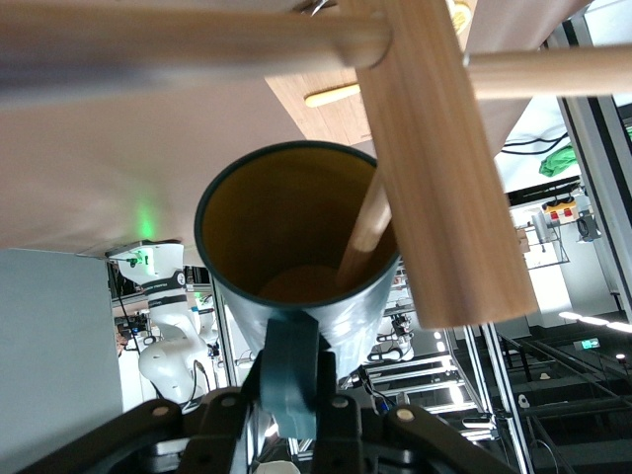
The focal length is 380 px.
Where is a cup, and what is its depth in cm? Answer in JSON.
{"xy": [295, 257], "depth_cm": 22.8}
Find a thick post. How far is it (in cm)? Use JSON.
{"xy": [444, 168], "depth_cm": 7.6}
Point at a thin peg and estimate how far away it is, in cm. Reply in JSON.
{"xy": [367, 223], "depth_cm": 12.3}
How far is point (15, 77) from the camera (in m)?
0.061
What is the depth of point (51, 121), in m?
0.458
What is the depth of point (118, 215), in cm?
83.2
